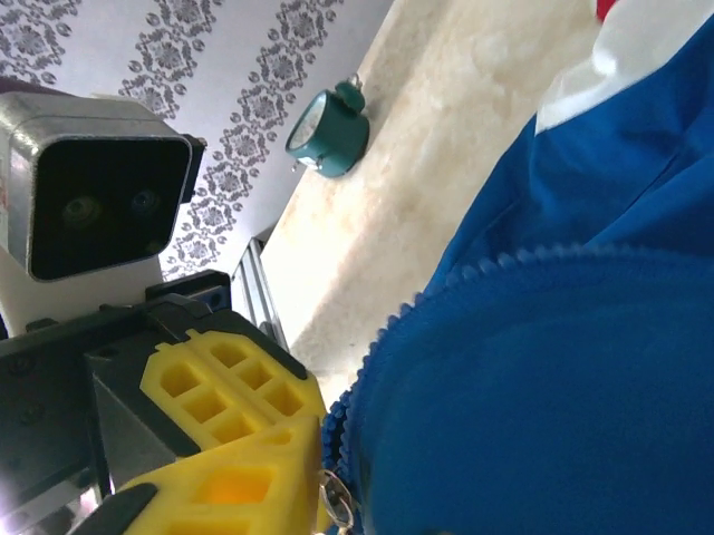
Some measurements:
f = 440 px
(1) I want to know how far the spot at pixel (83, 234) is from the camera.
Solution: 11.9 centimetres.
(2) Which one is deeper in the image, the spot at pixel (305, 208) or the spot at pixel (74, 311)?
Solution: The spot at pixel (305, 208).
(3) I wonder if the spot at pixel (489, 197) is further away from the camera than the spot at pixel (379, 291).
Solution: No.
